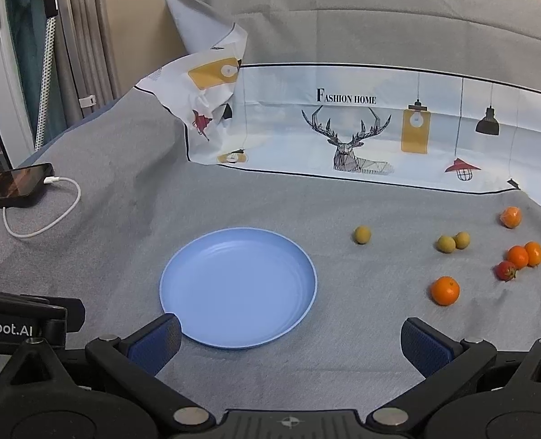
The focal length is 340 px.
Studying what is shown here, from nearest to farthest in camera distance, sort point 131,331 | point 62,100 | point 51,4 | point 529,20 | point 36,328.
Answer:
point 36,328 → point 131,331 → point 529,20 → point 51,4 → point 62,100

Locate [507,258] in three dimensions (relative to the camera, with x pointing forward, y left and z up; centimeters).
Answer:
(43.0, -36.6, -5.6)

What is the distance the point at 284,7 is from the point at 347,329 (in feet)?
2.07

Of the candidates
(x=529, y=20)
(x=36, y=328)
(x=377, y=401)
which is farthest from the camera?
(x=529, y=20)

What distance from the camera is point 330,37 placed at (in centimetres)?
62.2

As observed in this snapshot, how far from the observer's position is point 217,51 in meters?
0.64

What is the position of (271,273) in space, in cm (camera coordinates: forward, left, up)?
(44.0, -0.1, -7.0)

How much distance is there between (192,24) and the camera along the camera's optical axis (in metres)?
0.66

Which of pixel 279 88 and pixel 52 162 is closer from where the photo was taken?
pixel 52 162

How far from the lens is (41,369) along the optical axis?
71mm

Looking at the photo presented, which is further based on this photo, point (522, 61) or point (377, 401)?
point (522, 61)

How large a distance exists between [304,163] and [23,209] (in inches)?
20.09

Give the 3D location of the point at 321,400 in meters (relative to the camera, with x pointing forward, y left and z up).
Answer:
(0.301, -0.049, -0.181)

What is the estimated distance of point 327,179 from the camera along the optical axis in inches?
24.58

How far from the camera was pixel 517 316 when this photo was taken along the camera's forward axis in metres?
0.35

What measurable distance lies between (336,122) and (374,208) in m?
0.25

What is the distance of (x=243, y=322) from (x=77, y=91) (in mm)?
850

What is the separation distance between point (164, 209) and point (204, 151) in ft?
0.63

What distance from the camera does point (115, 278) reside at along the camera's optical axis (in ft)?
1.41

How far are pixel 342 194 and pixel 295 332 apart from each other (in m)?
0.29

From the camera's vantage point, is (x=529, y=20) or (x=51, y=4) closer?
(x=529, y=20)

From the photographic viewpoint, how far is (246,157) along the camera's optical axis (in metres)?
0.69

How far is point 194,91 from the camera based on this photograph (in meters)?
0.66
